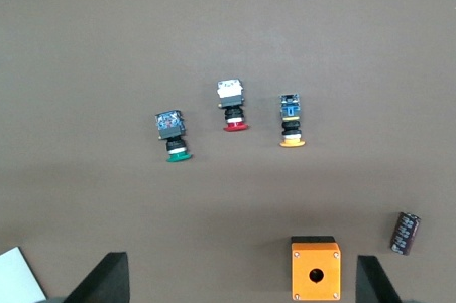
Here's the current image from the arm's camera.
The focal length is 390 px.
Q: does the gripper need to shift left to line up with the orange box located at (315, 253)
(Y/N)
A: N.
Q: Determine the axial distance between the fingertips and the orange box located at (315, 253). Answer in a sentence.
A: The axial distance from the jaws to the orange box located at (315, 253) is 15.7 inches.
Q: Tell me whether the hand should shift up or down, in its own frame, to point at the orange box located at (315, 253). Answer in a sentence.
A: To aim directly at the orange box located at (315, 253), the end effector must shift, in its own frame, down.
